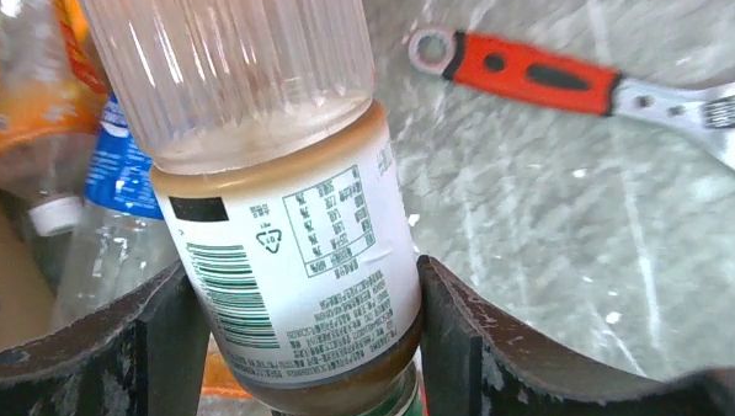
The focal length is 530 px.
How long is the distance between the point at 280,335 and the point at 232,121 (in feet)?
0.15

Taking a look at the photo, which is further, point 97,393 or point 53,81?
point 53,81

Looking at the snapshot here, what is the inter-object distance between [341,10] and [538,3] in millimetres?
302

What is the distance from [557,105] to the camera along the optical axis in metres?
0.34

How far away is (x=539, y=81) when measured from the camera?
1.114 ft

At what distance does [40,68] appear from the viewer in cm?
30.4

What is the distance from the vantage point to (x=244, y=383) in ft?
0.40

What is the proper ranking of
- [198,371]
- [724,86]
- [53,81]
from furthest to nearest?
[724,86]
[53,81]
[198,371]

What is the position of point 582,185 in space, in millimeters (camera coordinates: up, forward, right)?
(15, 352, 140)

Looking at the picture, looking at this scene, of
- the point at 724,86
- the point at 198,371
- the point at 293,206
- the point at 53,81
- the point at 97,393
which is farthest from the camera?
the point at 724,86

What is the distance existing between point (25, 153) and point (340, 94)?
293 millimetres

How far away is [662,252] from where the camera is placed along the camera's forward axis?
0.35 m

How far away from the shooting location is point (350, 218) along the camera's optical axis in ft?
0.33

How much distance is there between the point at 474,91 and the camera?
356 mm

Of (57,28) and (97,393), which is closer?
(97,393)

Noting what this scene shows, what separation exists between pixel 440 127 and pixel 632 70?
0.424 feet

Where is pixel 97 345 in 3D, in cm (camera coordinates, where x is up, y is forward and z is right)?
(-2.1, 7.9, -4.1)

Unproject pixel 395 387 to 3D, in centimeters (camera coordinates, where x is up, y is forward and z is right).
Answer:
(-4.2, 12.6, 0.7)

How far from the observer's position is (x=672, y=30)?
1.152ft

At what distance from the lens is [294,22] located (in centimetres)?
9.0

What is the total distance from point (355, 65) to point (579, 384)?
66 mm

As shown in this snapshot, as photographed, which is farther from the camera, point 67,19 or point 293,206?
point 67,19

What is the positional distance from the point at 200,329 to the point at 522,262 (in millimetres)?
272
